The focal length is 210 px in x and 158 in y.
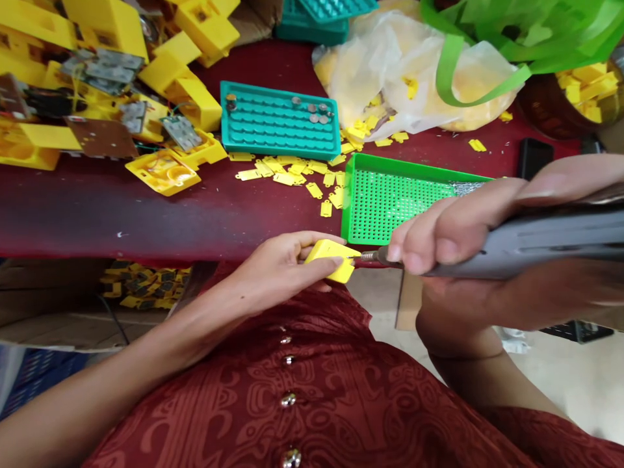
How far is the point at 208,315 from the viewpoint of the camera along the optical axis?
142mm

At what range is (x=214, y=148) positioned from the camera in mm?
223

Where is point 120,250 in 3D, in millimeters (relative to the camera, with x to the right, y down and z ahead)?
(-193, 22, 227)

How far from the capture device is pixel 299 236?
7.55 inches

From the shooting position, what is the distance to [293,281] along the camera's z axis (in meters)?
0.15

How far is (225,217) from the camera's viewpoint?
0.25 meters

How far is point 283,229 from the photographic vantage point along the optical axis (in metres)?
0.26

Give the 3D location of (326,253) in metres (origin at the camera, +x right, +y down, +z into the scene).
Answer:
(0.013, 0.024, 0.192)

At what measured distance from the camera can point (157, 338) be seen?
0.468ft

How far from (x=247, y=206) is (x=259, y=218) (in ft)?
0.07

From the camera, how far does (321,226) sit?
0.877 feet

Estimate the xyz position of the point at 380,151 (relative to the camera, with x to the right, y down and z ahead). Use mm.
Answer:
(101, -161, 303)

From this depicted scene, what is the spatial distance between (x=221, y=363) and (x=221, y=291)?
0.235ft

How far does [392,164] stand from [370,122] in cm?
10.6

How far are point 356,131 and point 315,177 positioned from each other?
9.9cm

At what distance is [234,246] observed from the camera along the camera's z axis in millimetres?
244

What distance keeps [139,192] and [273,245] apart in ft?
0.58
